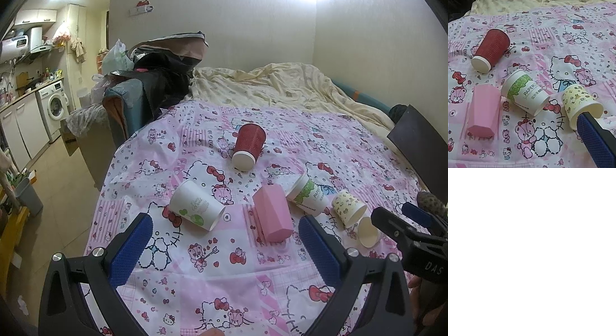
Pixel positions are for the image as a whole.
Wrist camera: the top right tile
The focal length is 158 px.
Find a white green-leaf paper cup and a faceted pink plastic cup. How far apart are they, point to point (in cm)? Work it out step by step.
White green-leaf paper cup: at (525, 95), depth ≈ 29.5 cm
Faceted pink plastic cup: at (483, 113), depth ≈ 28.1 cm
Offset across the image ≈ 8.4 cm
Depth offset = 29.5 − 28.1 = 1.4 cm
Straight-line distance = √(offset across the image² + depth offset²) = √(8.4² + 1.4²) = 8.5 cm
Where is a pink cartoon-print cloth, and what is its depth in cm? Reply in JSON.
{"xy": [608, 52], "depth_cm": 41.4}
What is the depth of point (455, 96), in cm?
39.1
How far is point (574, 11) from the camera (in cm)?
72.8
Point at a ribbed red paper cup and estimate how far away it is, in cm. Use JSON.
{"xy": [491, 50], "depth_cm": 44.7}
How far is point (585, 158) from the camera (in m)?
0.221
